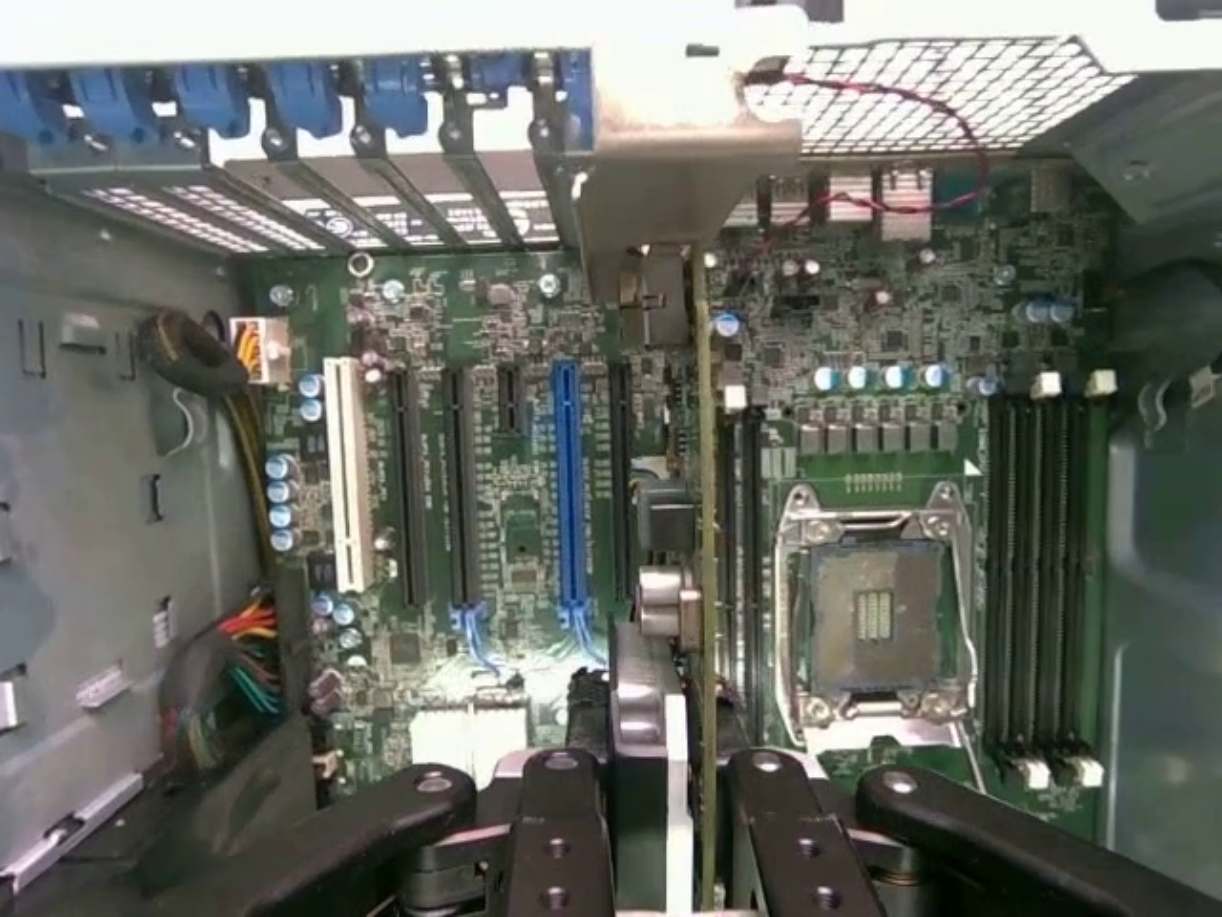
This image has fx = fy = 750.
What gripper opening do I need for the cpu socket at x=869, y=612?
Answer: 73 millimeters
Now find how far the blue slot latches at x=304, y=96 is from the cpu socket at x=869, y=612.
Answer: 250 millimeters
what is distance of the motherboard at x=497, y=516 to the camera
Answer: 287 millimeters
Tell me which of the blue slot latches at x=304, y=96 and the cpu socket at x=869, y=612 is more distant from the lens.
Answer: the cpu socket
